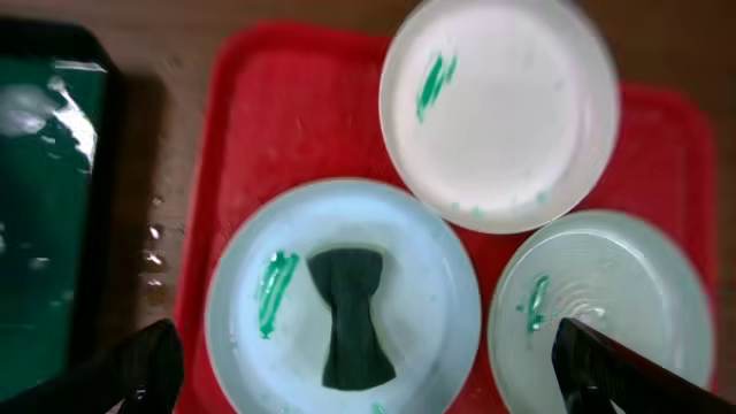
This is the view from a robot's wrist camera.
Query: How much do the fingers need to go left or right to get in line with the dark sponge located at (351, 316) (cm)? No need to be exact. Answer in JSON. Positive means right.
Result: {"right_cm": -1}
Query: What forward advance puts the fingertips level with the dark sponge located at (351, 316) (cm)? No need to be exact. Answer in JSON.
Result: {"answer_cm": 11}
